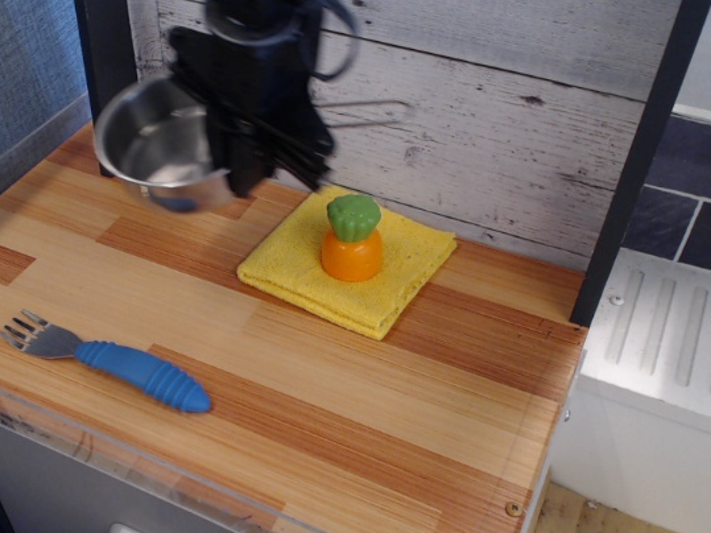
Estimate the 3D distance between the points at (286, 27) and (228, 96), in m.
0.051
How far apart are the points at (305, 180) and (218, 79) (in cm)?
6.2
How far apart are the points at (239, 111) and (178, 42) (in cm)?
5.0
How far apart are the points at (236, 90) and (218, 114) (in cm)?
2.9
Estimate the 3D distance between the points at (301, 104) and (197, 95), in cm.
6.2
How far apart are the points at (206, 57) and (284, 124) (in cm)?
5.5
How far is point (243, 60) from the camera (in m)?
0.346
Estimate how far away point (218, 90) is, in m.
0.376
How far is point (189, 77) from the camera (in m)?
0.403
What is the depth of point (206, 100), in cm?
39.2
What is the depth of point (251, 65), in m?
0.345
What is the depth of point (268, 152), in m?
0.394
